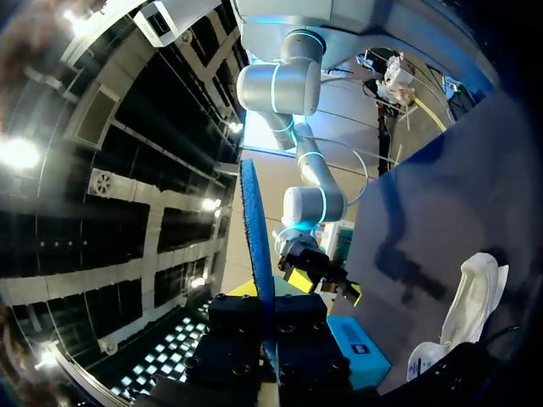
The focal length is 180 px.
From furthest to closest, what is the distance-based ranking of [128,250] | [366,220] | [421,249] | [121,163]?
[128,250]
[121,163]
[366,220]
[421,249]

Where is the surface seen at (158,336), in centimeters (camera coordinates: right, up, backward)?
(-374.1, -430.6, -395.8)

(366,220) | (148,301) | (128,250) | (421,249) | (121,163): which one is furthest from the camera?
(148,301)

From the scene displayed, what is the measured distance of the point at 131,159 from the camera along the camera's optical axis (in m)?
2.947

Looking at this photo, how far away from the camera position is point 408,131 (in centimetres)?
143.2

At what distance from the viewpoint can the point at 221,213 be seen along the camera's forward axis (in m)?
6.745

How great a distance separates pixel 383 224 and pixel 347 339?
17.93 inches

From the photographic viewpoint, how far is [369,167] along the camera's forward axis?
2.090m

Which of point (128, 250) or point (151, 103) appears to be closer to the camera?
point (151, 103)

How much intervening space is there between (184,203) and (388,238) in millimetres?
5548

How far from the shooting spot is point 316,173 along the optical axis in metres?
0.546

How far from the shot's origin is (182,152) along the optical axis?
4342 mm

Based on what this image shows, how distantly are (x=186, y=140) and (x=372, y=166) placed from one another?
14.651 ft

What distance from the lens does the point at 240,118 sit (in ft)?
20.152

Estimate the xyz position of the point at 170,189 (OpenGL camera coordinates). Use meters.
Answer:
(-2.753, 0.503, -4.398)

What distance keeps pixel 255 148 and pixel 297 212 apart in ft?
6.409

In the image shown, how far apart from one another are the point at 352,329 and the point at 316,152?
668 millimetres

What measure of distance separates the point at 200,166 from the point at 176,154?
3.752ft

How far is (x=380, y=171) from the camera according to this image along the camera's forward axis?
204.8 cm

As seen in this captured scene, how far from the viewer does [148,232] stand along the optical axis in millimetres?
4010

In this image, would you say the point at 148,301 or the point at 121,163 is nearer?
the point at 121,163

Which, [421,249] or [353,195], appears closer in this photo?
[421,249]

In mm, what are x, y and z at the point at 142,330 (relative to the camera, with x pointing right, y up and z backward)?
(-4263, -4090, -3752)
